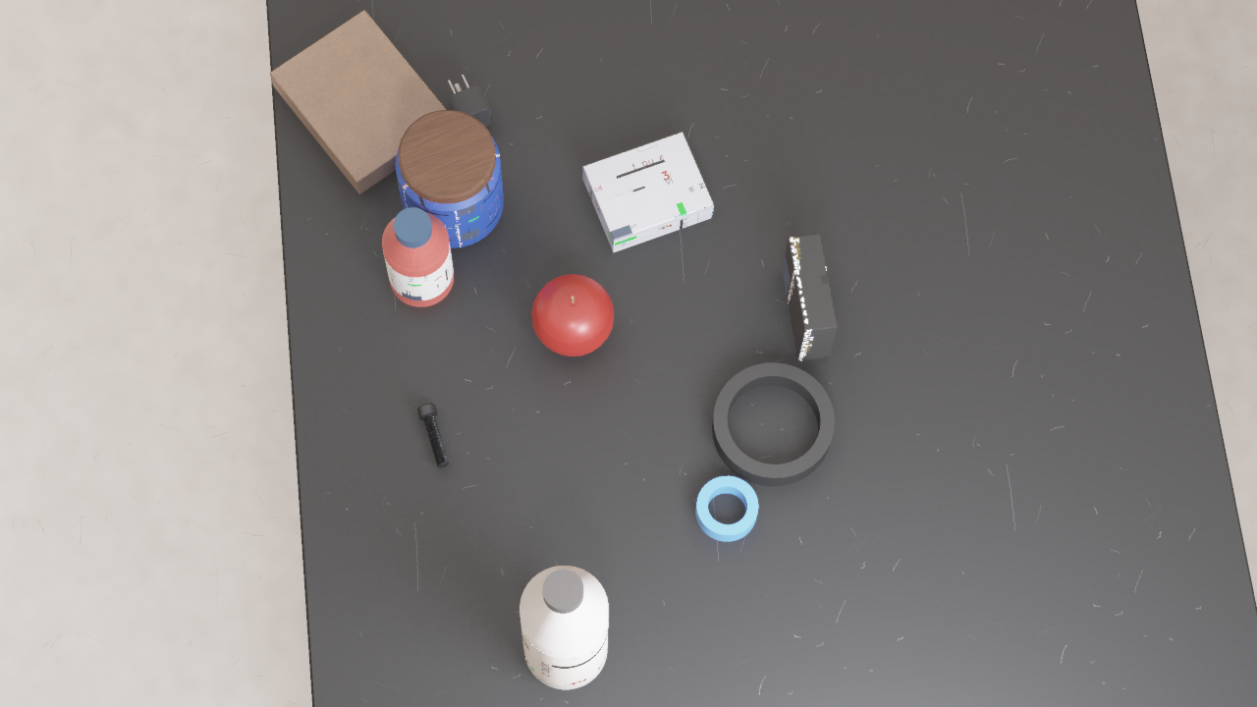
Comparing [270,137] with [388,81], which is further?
[270,137]

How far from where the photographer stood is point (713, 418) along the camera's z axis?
6.550 ft

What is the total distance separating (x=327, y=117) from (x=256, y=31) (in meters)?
0.96

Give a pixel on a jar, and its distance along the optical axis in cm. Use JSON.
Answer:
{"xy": [452, 174], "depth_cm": 197.8}

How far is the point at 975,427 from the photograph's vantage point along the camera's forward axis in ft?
6.63

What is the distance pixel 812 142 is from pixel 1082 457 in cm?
35.4

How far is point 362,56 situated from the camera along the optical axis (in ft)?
6.89

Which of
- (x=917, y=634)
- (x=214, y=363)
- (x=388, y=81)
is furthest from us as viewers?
(x=214, y=363)

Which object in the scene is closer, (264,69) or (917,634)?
(917,634)

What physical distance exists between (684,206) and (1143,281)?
392 millimetres

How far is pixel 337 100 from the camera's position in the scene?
2.08 metres

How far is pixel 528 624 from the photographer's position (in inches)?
71.55

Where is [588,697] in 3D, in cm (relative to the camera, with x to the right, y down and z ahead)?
(-3.1, 27.3, 194.2)

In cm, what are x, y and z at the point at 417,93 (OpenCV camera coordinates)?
(-17.9, -22.1, 208.8)

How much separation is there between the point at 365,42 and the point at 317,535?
0.43 meters

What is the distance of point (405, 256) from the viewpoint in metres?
1.97

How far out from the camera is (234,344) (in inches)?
112.71

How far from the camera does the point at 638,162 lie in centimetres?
206.7
